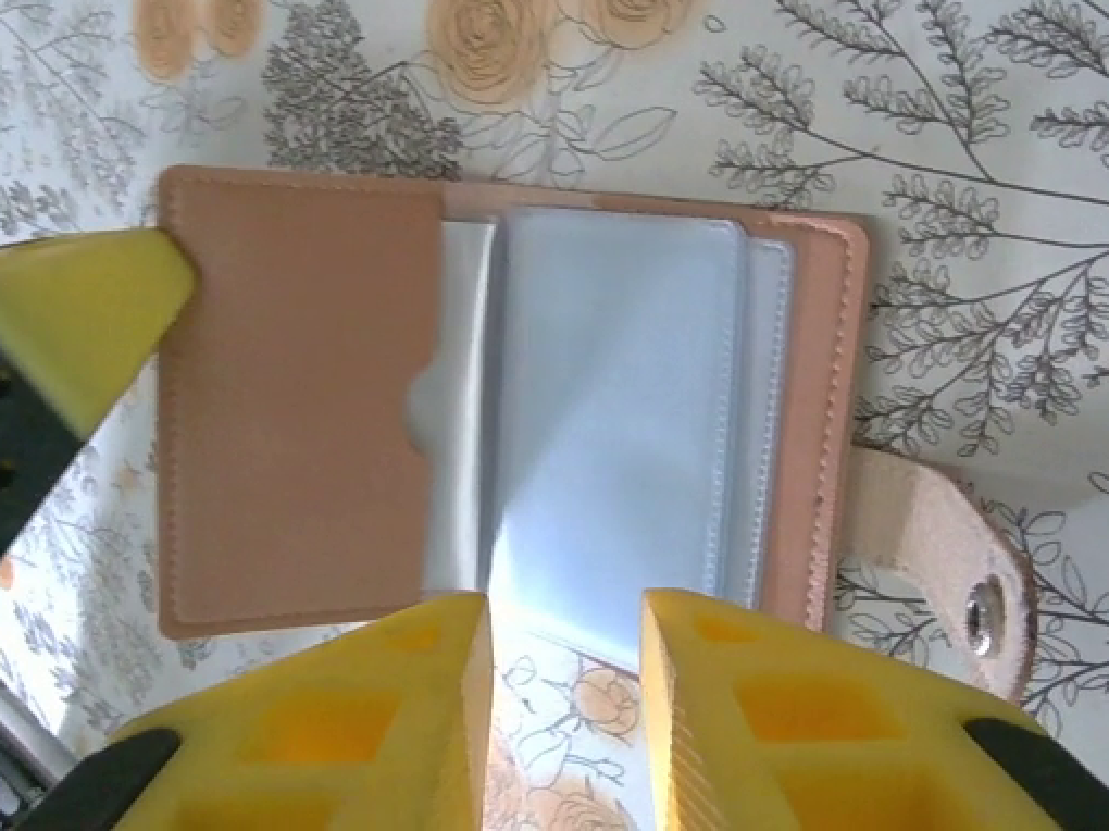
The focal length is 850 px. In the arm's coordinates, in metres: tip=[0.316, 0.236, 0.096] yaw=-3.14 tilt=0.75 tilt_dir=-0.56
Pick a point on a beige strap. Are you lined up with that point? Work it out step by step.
Beige strap: at (910, 521)
Where the gripper would land if it went straight down: (829, 476)
Error right in the image ≈ 0.014 m
Error up in the image ≈ -0.006 m
Image right, in the arm's axes = (cos(yaw), sin(yaw)) = (cos(-3.14), sin(-3.14)) = (-1.000, -0.002)
Image up, in the arm's axes = (-sin(yaw), cos(yaw)) = (0.002, -1.000)
Move = error right × image right + error up × image up = 0.014 × (-1.000, -0.002) + (-0.006) × (0.002, -1.000) = (-0.014, 0.006) m
Goal = tip + move = (0.316, 0.236) + (-0.014, 0.006) = (0.302, 0.242) m
Length of the move = √((-0.014)² + 0.006²) = 0.015 m
Lined up (within 0.02 m)? 0.015 < 0.02, so yes
